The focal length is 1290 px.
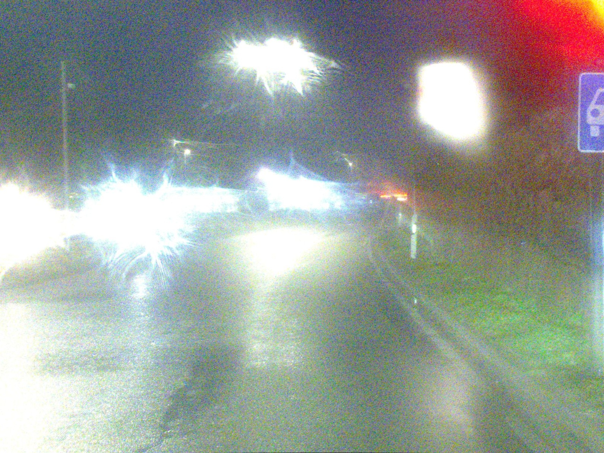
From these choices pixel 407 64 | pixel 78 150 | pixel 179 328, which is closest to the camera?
pixel 179 328

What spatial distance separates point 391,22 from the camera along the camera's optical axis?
2426 centimetres

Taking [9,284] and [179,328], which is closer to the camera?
[179,328]

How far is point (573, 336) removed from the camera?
12.1 m

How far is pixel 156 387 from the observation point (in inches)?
418

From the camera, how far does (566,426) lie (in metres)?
9.20

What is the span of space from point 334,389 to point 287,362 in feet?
5.34

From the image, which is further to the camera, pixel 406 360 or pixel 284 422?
pixel 406 360

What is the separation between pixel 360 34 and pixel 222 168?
4664cm

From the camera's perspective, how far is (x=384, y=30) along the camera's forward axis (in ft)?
79.9

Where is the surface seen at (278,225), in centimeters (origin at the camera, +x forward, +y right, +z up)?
(7080, -130, 6)

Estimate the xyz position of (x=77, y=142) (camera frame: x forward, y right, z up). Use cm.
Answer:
(3392, -587, 220)

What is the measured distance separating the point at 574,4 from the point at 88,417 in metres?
4.66

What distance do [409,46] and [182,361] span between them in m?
13.4

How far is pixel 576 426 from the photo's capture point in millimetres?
9379

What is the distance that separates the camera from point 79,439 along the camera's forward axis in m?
8.18

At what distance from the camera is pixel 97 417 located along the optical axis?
9.02 meters

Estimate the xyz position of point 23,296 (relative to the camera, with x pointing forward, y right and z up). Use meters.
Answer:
(20.00, -4.29, -1.08)

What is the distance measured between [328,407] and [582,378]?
78.8 inches

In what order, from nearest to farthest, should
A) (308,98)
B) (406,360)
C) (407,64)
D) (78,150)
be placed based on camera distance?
(406,360)
(407,64)
(78,150)
(308,98)

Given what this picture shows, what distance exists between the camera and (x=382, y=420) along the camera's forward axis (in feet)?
29.8

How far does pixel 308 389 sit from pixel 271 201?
6043 cm
